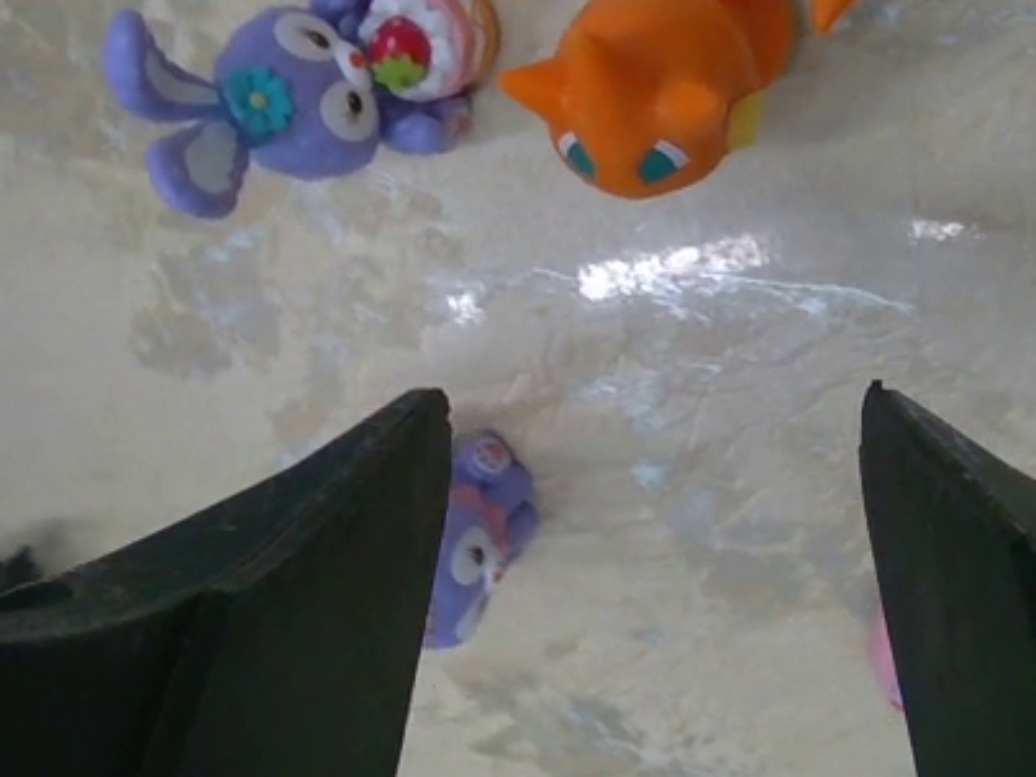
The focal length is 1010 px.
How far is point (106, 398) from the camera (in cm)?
32.2
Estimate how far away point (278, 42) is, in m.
0.198
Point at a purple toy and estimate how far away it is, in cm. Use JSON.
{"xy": [491, 524], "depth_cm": 25.4}
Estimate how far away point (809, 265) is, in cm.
23.2
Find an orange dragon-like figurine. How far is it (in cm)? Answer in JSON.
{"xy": [650, 88], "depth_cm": 16.4}
